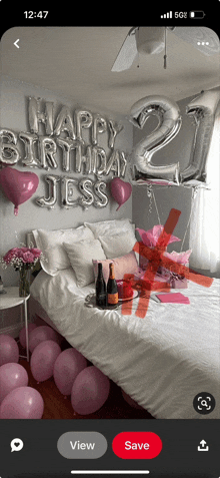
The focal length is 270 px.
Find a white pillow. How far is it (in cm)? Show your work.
Pixel: (57, 248)
Endpoints: (41, 261), (83, 225)
Apparent size = √((83 - 41)² + (261 - 225)²) = 55 px
Actual size ≈ 48.0 cm
Distance = focal length · actual size / apparent size = 270 · 48.0 / 55 = 235.6 cm
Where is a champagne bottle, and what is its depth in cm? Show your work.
Pixel: (112, 287)
Endpoints: (111, 263), (113, 305)
Apparent size = √((113 - 111)² + (305 - 263)²) = 42 px
Actual size ≈ 29.9 cm
Distance = focal length · actual size / apparent size = 270 · 29.9 / 42 = 192.2 cm
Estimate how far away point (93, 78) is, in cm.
139.0
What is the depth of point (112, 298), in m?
1.878
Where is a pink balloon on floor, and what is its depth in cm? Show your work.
Pixel: (89, 391)
Endpoints: (80, 414), (98, 369)
Apparent size = √((98 - 80)² + (414 - 369)²) = 48 px
Actual size ≈ 29.2 cm
Distance = focal length · actual size / apparent size = 270 · 29.2 / 48 = 164.2 cm
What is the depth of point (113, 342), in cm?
168.7
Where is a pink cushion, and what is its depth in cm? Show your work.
Pixel: (118, 266)
Endpoints: (94, 271), (136, 263)
Apparent size = √((136 - 94)² + (271 - 263)²) = 43 px
Actual size ≈ 36.2 cm
Distance = focal length · actual size / apparent size = 270 · 36.2 / 43 = 227.3 cm
